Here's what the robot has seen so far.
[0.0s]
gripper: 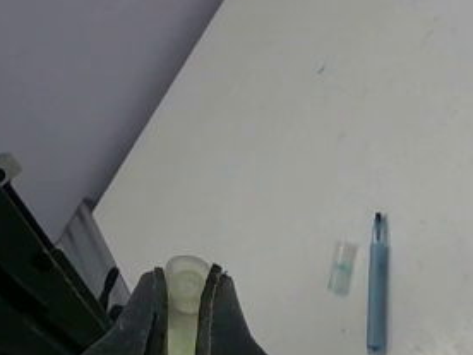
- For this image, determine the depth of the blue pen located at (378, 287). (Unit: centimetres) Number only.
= 48.4
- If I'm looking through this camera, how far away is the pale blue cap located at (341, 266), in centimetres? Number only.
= 52.3
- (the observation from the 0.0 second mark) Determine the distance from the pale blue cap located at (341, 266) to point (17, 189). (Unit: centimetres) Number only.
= 46.9
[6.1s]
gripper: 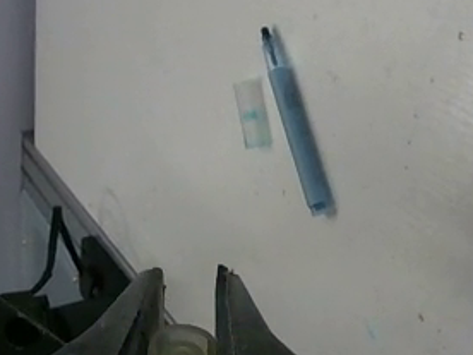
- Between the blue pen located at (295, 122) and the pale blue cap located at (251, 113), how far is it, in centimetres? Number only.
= 4.7
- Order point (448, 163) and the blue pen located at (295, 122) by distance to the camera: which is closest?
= point (448, 163)
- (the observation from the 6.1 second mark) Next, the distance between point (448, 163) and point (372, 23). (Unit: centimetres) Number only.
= 7.4
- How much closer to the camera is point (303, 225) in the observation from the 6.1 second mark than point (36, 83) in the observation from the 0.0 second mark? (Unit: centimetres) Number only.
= 40.2
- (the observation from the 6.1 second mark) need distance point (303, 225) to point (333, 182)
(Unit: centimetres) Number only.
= 3.6
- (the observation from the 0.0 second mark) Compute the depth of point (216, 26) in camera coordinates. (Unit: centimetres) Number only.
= 78.5
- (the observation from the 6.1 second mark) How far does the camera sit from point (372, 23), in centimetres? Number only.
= 31.2
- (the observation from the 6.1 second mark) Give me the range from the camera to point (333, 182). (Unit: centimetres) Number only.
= 35.0
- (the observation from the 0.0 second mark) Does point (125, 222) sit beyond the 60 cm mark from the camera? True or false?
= true
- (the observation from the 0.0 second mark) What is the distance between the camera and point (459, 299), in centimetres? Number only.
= 44.1
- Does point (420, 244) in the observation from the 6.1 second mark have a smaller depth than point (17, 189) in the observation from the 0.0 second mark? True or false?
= true
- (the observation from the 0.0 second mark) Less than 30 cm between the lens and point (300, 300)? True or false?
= false
